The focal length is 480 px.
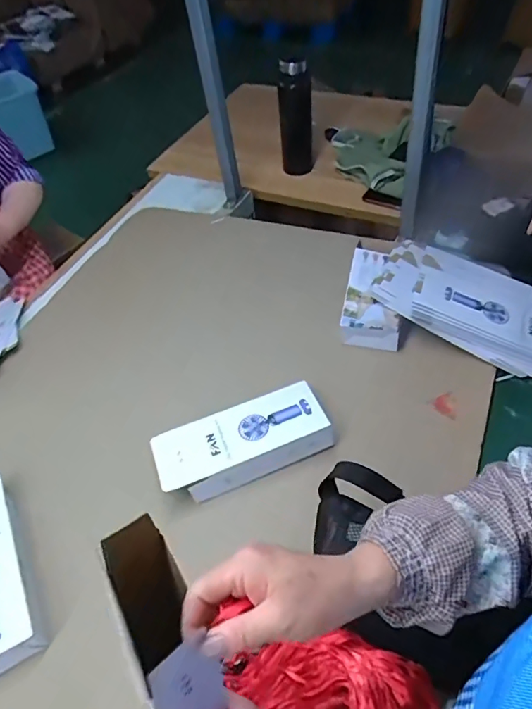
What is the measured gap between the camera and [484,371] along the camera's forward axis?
0.79 metres

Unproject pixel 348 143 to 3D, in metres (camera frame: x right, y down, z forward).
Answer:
(0.228, -0.583, 1.347)

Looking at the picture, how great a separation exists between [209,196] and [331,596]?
3.558ft

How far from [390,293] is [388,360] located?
0.371 ft

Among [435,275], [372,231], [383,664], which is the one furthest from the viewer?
[372,231]

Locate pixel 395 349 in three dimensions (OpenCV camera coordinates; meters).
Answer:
(0.222, -0.008, 0.825)

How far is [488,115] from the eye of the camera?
1.04 m

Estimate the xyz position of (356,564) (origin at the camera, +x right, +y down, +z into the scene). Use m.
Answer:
(0.061, 0.143, 0.323)

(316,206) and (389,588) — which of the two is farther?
(316,206)

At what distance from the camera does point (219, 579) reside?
1.024 ft

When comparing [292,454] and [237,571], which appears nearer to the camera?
[237,571]

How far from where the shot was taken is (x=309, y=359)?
92.3 centimetres

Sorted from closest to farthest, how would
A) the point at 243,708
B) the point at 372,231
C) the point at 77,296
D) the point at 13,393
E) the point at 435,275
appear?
the point at 243,708, the point at 435,275, the point at 13,393, the point at 77,296, the point at 372,231

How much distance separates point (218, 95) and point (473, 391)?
76.7 cm

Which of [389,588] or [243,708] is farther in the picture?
[243,708]

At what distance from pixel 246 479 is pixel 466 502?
1.245ft

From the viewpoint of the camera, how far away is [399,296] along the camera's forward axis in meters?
0.81

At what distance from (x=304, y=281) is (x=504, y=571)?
0.86 metres

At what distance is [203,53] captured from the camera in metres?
0.95

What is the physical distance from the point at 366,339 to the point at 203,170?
2.799ft

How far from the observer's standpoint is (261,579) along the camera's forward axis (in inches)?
12.14

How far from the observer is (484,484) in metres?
0.39

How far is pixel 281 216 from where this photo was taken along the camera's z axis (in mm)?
1237
